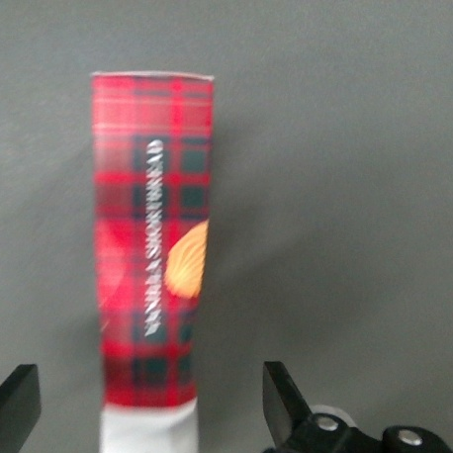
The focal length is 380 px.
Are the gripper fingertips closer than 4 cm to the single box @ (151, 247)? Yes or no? no
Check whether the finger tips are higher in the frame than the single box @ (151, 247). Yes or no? no
